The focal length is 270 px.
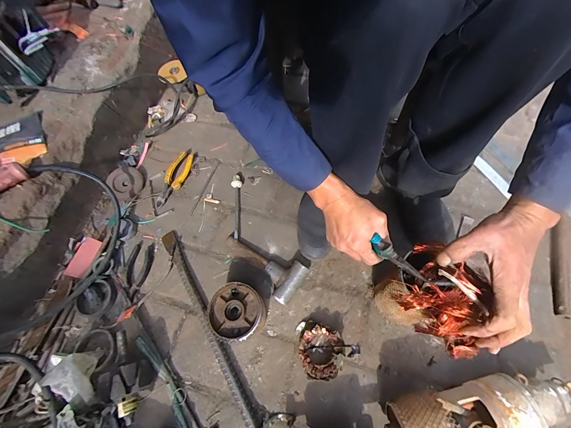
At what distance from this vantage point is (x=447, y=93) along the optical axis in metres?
0.30

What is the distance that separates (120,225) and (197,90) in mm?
471

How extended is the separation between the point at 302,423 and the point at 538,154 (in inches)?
21.50

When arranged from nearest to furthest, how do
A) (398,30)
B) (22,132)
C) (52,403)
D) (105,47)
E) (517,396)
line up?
1. (398,30)
2. (517,396)
3. (52,403)
4. (22,132)
5. (105,47)

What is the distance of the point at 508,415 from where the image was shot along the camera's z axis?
386mm

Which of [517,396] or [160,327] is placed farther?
[160,327]

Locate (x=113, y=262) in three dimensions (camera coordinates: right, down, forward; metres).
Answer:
(-0.405, 0.113, 0.625)

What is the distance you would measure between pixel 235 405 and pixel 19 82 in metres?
0.86

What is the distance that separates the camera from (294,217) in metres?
0.65

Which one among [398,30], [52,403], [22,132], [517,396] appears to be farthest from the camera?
[22,132]

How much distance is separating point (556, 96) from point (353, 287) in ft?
1.42

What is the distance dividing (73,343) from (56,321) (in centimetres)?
6.2

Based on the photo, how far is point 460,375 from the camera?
1.587ft

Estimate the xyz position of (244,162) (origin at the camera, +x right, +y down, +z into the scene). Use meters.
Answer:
(-0.112, -0.143, 0.733)

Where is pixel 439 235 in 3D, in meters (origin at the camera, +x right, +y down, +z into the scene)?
(0.325, 0.044, 0.560)

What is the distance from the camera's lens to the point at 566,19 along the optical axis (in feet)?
0.65

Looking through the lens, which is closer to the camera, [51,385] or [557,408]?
[557,408]

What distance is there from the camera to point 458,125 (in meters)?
0.33

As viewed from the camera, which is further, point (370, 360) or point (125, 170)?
point (125, 170)

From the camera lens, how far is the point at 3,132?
628 millimetres

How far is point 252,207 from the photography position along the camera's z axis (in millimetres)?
667

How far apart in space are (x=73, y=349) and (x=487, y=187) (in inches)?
40.19

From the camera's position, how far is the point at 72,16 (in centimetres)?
75.2
